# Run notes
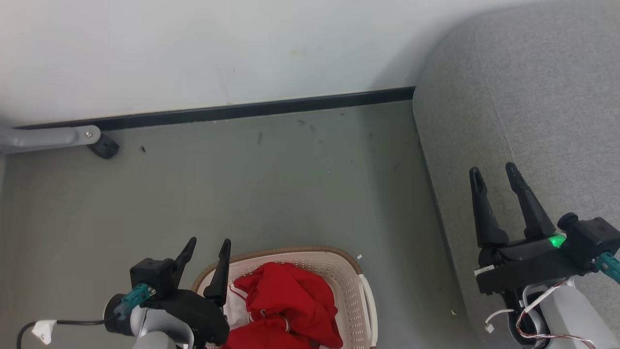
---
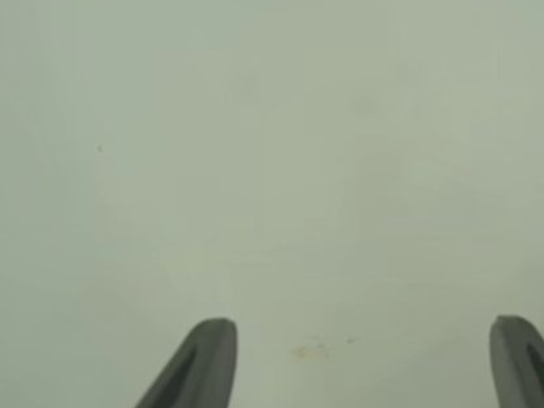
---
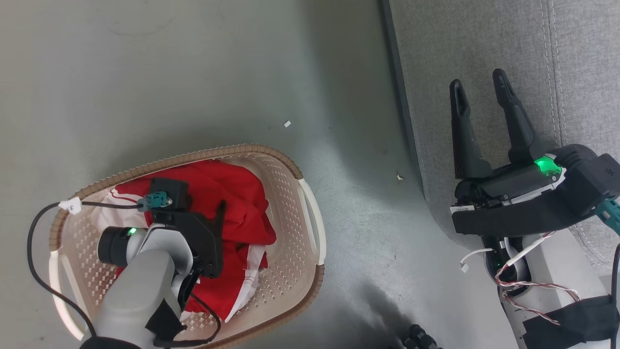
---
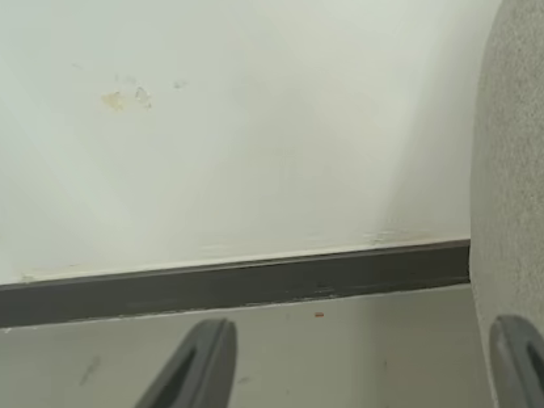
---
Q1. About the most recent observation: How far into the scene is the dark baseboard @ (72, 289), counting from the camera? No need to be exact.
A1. 594 millimetres

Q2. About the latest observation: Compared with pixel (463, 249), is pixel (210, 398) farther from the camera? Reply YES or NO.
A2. NO

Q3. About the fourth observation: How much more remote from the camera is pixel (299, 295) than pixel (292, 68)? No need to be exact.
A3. 117 millimetres

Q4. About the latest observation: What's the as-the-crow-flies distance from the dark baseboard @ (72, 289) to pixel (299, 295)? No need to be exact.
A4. 199 millimetres

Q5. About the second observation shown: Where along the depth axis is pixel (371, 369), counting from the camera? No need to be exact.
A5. 554 millimetres

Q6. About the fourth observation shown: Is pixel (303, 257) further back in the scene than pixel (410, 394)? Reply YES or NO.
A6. YES

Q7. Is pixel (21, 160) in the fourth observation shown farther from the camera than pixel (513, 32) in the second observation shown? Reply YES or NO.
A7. YES

